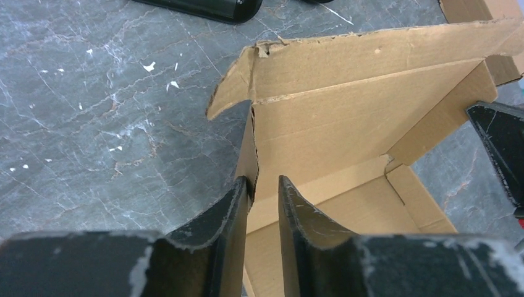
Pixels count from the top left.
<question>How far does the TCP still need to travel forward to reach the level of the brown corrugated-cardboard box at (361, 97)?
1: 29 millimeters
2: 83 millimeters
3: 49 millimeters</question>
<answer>3</answer>
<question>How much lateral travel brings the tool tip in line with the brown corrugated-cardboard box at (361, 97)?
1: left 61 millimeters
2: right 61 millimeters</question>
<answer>2</answer>
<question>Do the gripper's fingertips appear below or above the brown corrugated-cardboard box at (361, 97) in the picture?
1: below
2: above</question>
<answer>1</answer>
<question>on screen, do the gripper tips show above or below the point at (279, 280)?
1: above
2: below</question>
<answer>1</answer>
